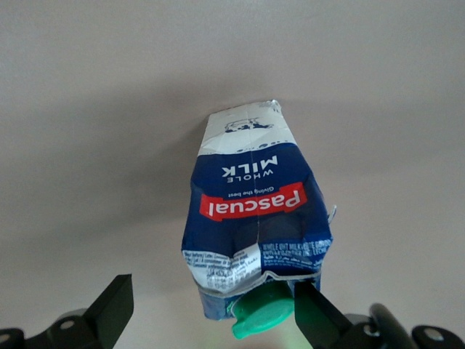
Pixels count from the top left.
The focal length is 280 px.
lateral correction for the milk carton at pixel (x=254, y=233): Right.
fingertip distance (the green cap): 0.047 m.
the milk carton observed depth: 0.116 m.
